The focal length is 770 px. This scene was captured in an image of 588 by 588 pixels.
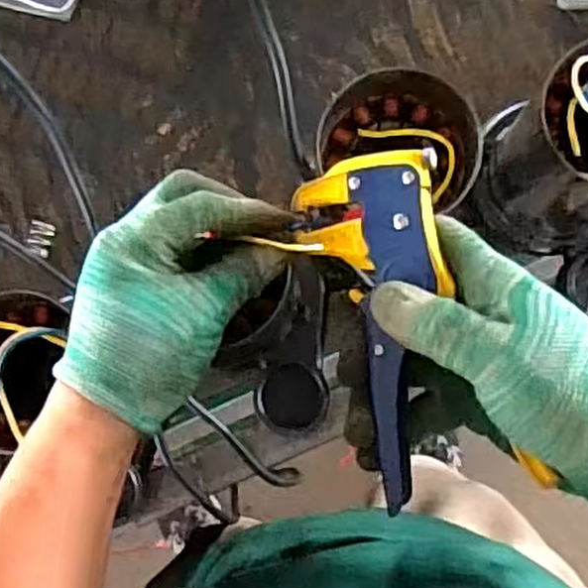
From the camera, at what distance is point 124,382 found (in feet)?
1.148

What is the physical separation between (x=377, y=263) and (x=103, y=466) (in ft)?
0.527

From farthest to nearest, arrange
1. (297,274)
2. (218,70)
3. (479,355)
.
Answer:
1. (218,70)
2. (297,274)
3. (479,355)

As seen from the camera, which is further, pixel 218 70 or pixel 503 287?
pixel 218 70

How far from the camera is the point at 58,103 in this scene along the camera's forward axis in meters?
0.622

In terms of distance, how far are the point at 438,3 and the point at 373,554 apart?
1.416ft

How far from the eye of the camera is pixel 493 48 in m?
0.614

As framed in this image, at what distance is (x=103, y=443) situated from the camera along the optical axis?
35.7 cm

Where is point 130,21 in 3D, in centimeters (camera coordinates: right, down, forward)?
(-13.8, -22.8, 62.7)

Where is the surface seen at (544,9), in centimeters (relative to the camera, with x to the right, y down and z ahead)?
(19.5, -22.4, 61.3)

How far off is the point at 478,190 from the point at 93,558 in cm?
37.3

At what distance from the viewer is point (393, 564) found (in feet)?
1.308

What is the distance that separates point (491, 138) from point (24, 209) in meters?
0.370

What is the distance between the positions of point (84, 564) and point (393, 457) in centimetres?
15.3

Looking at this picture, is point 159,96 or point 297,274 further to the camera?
point 159,96

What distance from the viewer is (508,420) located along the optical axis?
0.323m

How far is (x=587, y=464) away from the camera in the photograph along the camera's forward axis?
318 millimetres

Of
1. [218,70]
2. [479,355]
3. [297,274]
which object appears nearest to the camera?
[479,355]

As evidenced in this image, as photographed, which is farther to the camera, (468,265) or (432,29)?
(432,29)

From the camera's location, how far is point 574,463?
1.051ft

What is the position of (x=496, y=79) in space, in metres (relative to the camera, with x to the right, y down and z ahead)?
(0.157, -0.169, 0.613)

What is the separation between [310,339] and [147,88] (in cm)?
24.9

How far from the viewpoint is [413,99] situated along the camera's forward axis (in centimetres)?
47.1
